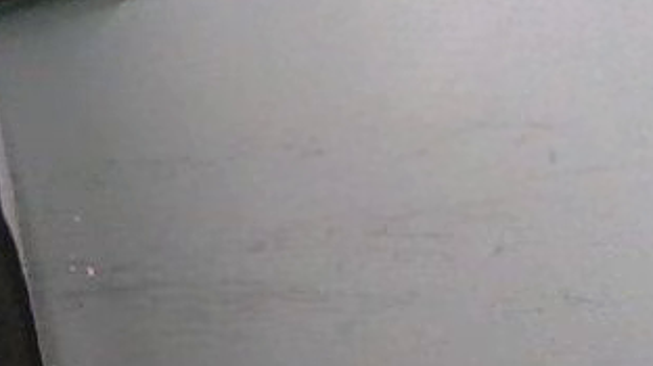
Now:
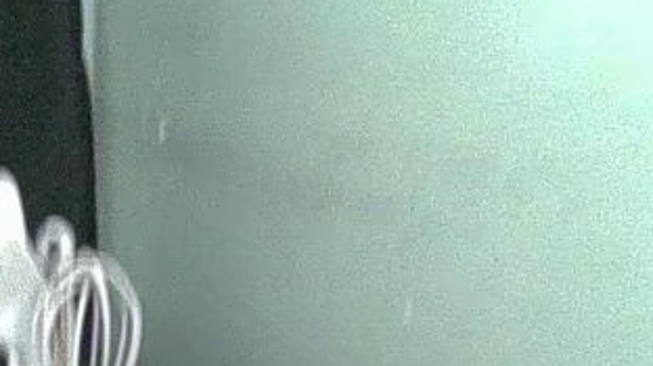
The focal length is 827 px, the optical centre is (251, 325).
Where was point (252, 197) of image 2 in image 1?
[185, 317]
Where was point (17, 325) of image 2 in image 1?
out of view
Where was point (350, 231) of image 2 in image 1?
[287, 328]
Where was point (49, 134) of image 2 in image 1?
out of view
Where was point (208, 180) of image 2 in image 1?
[140, 310]
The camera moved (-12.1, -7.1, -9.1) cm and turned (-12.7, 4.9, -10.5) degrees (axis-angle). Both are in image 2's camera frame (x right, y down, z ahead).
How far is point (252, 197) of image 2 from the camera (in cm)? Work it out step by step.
Same point in image 1: (185, 317)
Lens distortion: small
Corrected for the turn = (185, 317) rotated by (12.7, -4.9, 10.5) degrees = (130, 111)
Parallax in x = 130 - 252 = -122 px
Pixels from centre = 130 - 251 = -121 px
Depth = (focal length · move right - pixels from centre · move ahead) / parallax = (827 · (-12.1) - (-121) · (-9.1)) / (-122) = (-10006.7 - 1101.1) / (-122) = -11107.8 / (-122) = 91.0 cm
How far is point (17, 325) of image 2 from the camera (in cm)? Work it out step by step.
Same point in image 1: out of view, so can't triangulate
Depth by eye ≈ 35.2 cm
